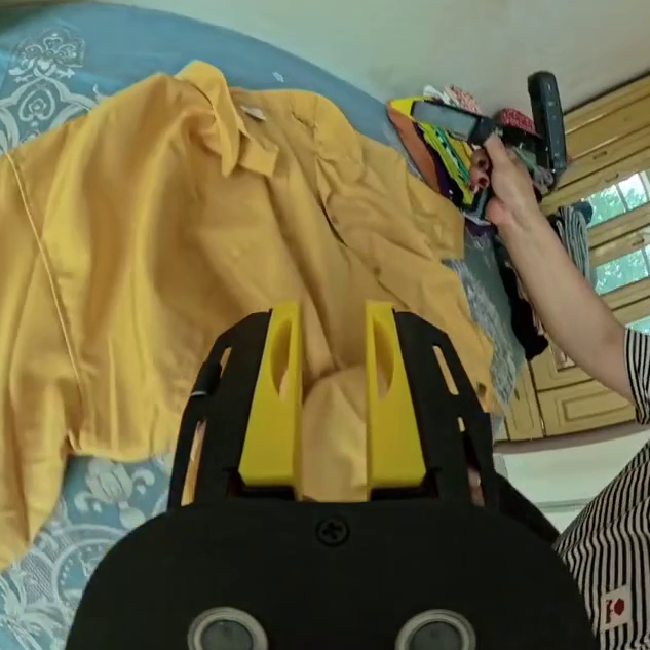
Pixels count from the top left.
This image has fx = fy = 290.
[request] Please tell me the depth of pixel (534, 411) as seen from the camera. (in centimeters) Format: JSON
[reply] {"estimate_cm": 161}
[request] Distance of pixel (108, 489) from the lens (centimeters)? Format: JSON
[reply] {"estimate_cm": 16}
[request] Find which of pixel (308, 108) and pixel (474, 241) lies farther from the camera. Format: JSON
[reply] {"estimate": "pixel (474, 241)"}
[request] Find the distance between pixel (538, 406) and pixel (474, 241). (in centimeters) Format: JSON
[reply] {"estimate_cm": 141}
[request] For this image, determine the depth of pixel (538, 406). (in centimeters) Format: JSON
[reply] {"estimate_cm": 158}
[request] What distance is there between pixel (108, 489) and pixel (534, 411) (centimeters)? Format: JSON
[reply] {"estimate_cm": 219}
[request] Estimate how far from the lens pixel (571, 440) is. (in centimeters) Format: JSON
[reply] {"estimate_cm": 141}
[request] depth of pixel (553, 432)
(in centimeters) Format: JSON
[reply] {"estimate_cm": 152}
